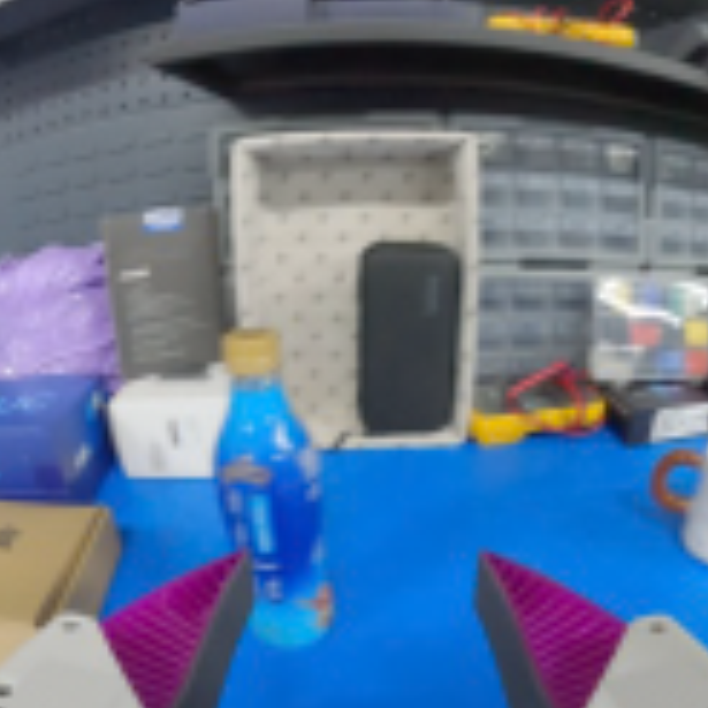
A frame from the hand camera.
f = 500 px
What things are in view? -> Bottle, black case, patterned bin, boxes, purple bag-like item, storage drawers, yellow device with red leads, mug, shelf, gripper
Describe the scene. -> A gripper with magenta ridged pads reaches over a blue work surface, with a blue bottle with a tan cap standing near its left finger. Behind it, a pale patterned bin holds a black case, with several boxes and something purple to the left. To the right are clear storage drawers, a yellow device with red leads and part of a mug with a brown handle.
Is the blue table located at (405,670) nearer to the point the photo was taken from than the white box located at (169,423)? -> yes
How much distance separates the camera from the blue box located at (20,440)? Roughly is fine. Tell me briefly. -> Approximately 0.41 meters.
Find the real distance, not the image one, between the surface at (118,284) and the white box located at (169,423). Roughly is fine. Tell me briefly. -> approx 0.17 meters
